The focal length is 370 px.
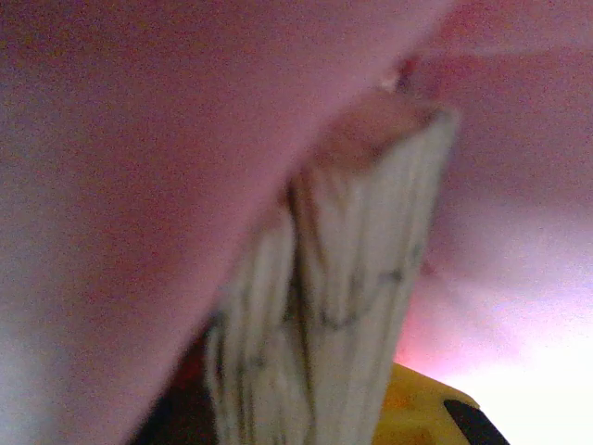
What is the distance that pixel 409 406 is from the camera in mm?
61

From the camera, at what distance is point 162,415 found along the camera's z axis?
5.9cm

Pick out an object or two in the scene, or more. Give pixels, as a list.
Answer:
- book (343, 297)
